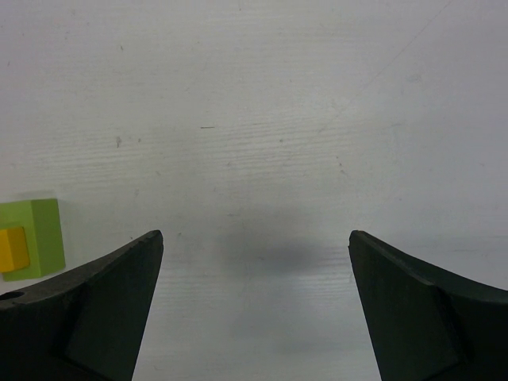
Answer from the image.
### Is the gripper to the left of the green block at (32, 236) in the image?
no

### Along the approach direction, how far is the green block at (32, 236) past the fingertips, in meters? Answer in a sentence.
Only counting the approach direction, the green block at (32, 236) is forward of the fingertip plane by 0.020 m.

